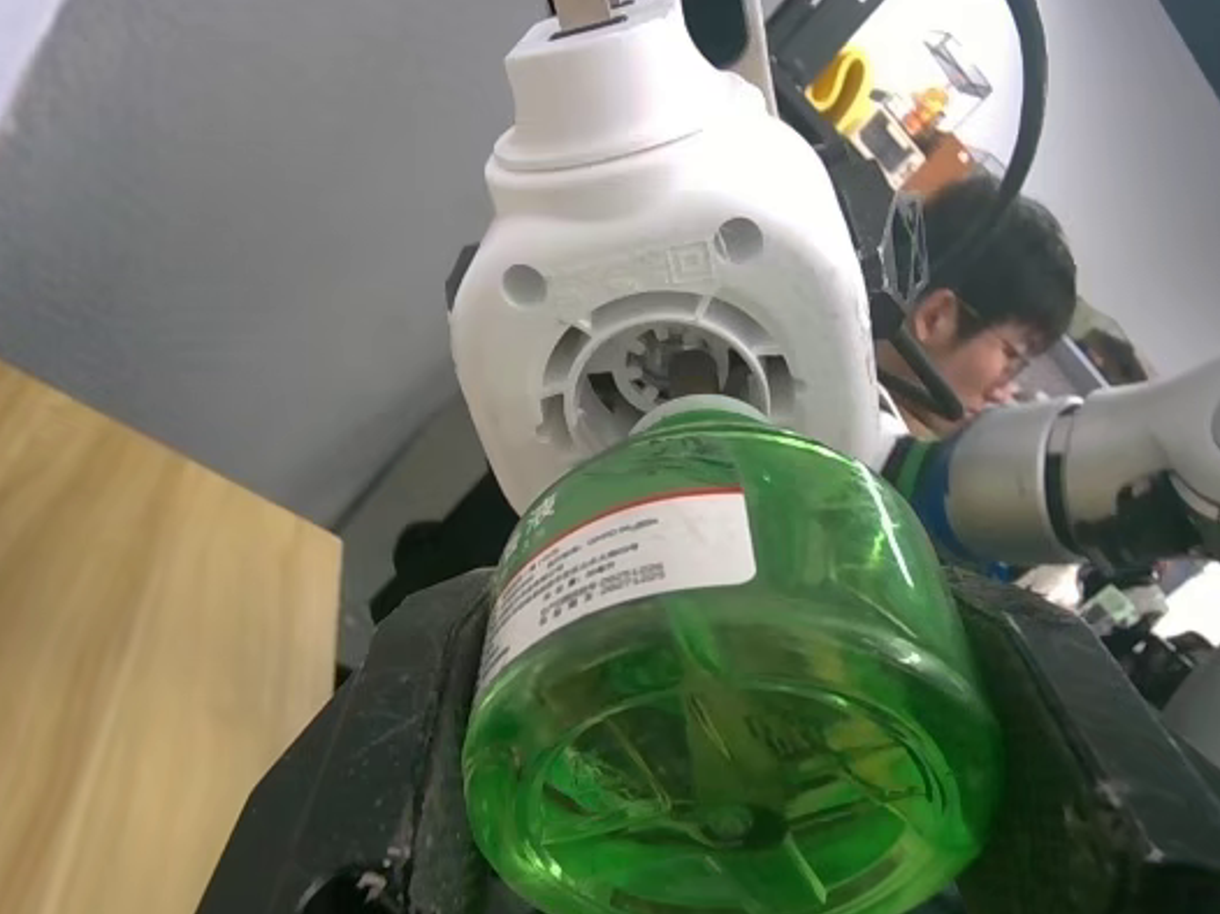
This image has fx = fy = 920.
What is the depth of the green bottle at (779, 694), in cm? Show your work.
Actual size ~ 4.0 cm
Endpoints: (488, 643), (997, 733)
Apparent size = sqrt((997 - 488)**2 + (733 - 643)**2) = 517 px
Depth = focal length * actual size / apparent size = 920 * 4.0 / 517 = 7.1 cm
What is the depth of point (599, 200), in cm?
10.8
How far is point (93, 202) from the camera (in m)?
0.657
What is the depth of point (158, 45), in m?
0.602
